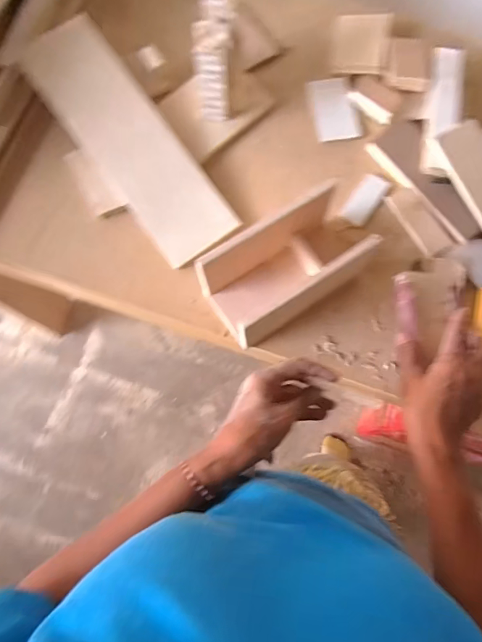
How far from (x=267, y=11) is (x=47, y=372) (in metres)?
1.077

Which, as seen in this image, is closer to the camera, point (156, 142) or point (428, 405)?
point (428, 405)

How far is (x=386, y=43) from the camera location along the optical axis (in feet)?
1.896

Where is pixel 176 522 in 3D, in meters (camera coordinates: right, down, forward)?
(-0.043, 0.134, 0.267)

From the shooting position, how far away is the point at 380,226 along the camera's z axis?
0.529 metres

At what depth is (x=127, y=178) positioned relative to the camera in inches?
21.35

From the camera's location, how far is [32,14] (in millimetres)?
586

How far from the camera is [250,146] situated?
57.0 cm

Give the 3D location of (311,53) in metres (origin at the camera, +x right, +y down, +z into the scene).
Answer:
(0.098, -0.358, 0.598)

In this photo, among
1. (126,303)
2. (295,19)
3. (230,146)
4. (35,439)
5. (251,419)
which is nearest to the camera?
(251,419)

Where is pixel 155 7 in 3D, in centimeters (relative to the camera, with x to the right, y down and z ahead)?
(-11.6, -43.0, 63.1)

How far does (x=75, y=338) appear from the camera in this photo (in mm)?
1298

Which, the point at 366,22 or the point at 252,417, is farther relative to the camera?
the point at 366,22

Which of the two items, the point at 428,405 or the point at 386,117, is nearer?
the point at 428,405

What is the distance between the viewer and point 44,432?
1.230m

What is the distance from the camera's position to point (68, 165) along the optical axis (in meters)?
0.551

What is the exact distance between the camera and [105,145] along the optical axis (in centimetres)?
54.9

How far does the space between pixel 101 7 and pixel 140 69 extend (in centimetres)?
11.8

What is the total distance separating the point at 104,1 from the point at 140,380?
91.1 cm

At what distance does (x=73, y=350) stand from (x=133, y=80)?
0.914 m

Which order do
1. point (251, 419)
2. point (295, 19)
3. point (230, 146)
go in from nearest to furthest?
point (251, 419) < point (230, 146) < point (295, 19)

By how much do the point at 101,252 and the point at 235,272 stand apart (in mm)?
167

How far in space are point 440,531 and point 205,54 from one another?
0.531 metres
